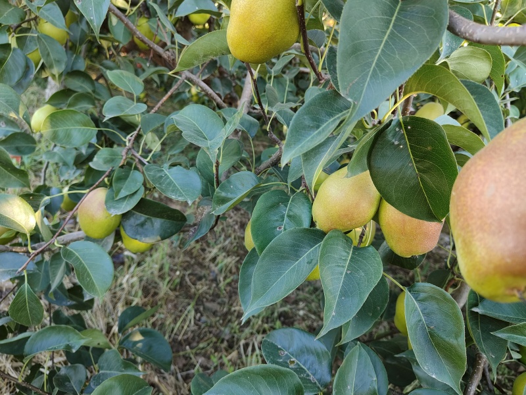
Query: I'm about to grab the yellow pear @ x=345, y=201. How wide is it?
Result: Approximately 67 millimetres.
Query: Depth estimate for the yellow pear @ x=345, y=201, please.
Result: Close to 450 millimetres.
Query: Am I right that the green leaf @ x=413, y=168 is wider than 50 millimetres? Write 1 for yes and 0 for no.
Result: 1
